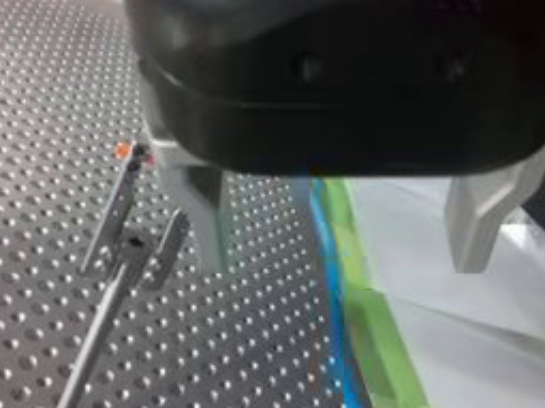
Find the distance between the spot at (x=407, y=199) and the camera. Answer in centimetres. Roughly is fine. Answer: About 74 cm
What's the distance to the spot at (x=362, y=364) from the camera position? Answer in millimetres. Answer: About 453 mm
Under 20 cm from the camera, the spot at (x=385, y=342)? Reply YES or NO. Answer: NO
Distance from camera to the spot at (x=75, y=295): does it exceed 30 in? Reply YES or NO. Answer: NO
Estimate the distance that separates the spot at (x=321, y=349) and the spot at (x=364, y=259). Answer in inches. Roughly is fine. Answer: About 6 in
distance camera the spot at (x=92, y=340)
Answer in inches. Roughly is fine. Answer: About 11 in
